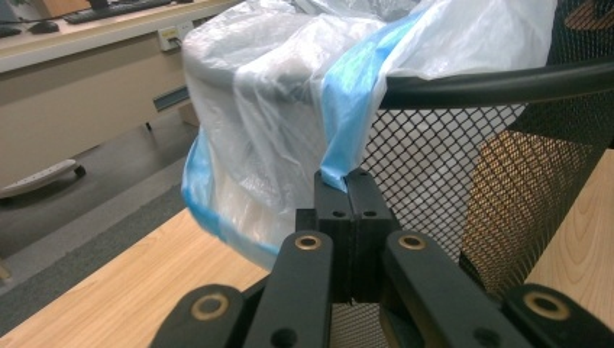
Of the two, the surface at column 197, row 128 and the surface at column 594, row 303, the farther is the surface at column 197, row 128.
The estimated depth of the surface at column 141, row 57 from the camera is 1.32 meters.
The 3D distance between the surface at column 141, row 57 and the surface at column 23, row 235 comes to 0.93 meters.
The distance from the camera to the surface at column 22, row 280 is 1.16 meters.
